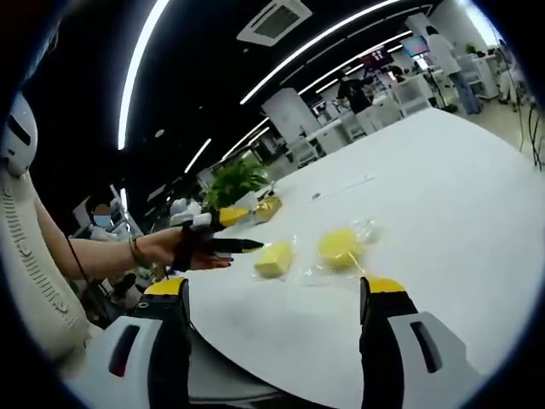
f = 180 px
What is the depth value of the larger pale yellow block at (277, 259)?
39.7 cm
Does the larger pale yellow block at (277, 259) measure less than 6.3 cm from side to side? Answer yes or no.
No
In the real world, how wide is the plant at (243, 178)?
17.5 cm
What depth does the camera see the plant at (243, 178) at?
93.4 cm
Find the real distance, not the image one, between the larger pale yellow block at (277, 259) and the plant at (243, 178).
61.8 cm
